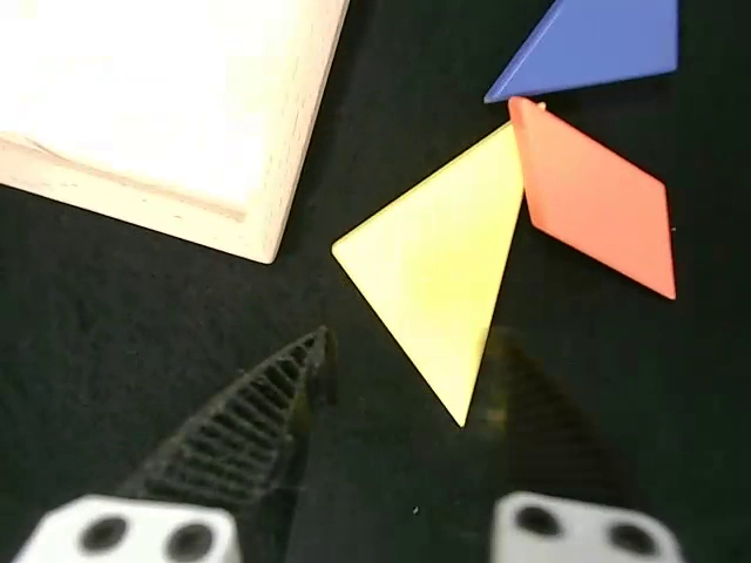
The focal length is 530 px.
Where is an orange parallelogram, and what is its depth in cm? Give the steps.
Pixel: (591, 218)
Edge pixels: (564, 242), (619, 156)
Size in the image = sqrt((619 - 564)^2 + (242 - 156)^2) = 102 px
Physical size ≈ 2.7 cm
Depth = focal length * physical size / size in the image = 530 * 2.7 / 102 = 14.0 cm
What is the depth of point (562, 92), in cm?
14.7
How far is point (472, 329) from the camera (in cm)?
16.4
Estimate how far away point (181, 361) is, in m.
0.171
